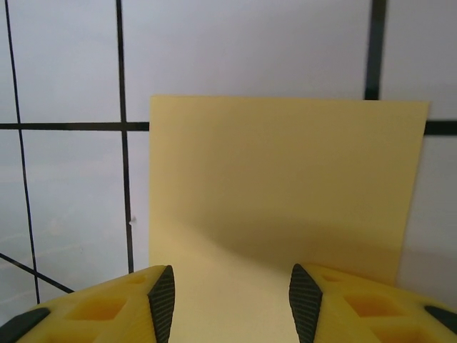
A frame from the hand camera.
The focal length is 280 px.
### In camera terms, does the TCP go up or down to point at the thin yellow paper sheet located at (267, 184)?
up

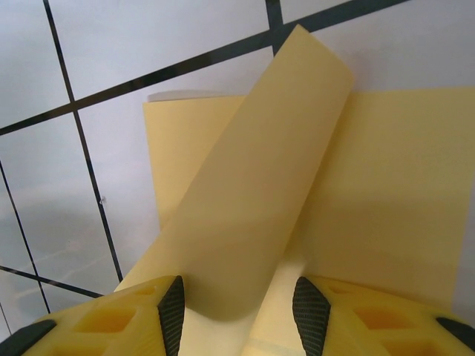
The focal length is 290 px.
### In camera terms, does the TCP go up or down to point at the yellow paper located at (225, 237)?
up

